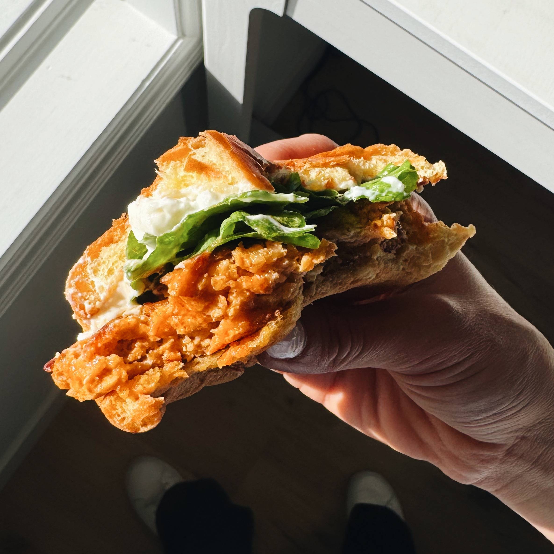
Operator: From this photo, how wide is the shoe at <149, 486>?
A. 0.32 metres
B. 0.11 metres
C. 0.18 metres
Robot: B
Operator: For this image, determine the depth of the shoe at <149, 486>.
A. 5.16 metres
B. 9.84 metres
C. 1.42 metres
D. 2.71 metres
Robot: C
